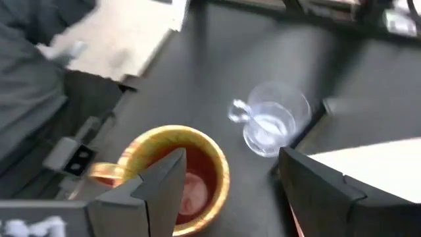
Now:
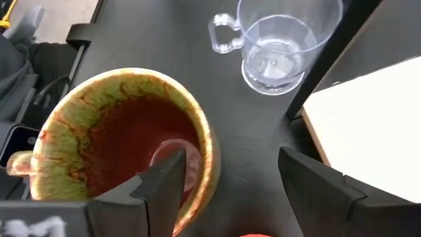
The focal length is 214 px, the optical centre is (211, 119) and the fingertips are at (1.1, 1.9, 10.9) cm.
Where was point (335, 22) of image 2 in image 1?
[306, 116]
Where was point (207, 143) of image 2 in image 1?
[224, 178]
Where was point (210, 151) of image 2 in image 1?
[226, 183]
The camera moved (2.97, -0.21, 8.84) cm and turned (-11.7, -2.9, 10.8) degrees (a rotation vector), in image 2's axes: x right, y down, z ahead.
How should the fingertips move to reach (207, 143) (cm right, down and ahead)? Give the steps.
Same point in image 1: (224, 178)
Lens distortion: small
With the camera's turn undone = (224, 178) rotated by (11.7, 2.9, -10.8) degrees = (241, 129)
Disparity in x = 241 − 207 = 34 px
Pixels from centre = 241 − 211 = 30 px
Depth = (focal length × move right − pixels from centre × move ahead) / disparity = (214 × 2.97 − 30 × 8.84) / 34 = (635.58 − 265.2) / 34 = 370.38 / 34 = 10.9 cm
Right of the camera = (x − centre x) × depth / focal length = (207 − 211) × 10.9 / 214 = -0.2 cm
Down from the camera = (y − centre y) × depth / focal length = (143 − 119) × 10.9 / 214 = 1.2 cm
Offset = (right, down, depth) − fingertips = (-0.2, 1.2, 10.9) − (1.1, 1.9, 10.9) = (-1.3, -0.7, 0.0) cm
Would the fingertips close on that exact spot? yes
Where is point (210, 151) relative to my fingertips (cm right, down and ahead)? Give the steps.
Same point in image 1: (226, 183)
Lens distortion: small
With the camera's turn undone = (226, 183) rotated by (11.7, 2.9, -10.8) degrees = (244, 133)
Disparity in x = 244 − 210 = 34 px
Pixels from centre = 244 − 211 = 33 px
Depth = (focal length × move right − pixels from centre × move ahead) / disparity = (214 × 2.97 − 33 × 8.84) / 34 = (635.58 − 291.72) / 34 = 343.86 / 34 = 10.1 cm
Right of the camera = (x − centre x) × depth / focal length = (210 − 211) × 10.1 / 214 = 0.0 cm
Down from the camera = (y − centre y) × depth / focal length = (151 − 119) × 10.1 / 214 = 1.5 cm
Offset = (right, down, depth) − fingertips = (0.0, 1.5, 10.1) − (1.1, 1.9, 10.9) = (-1.1, -0.4, -0.8) cm
Would the fingertips close on that exact spot? yes
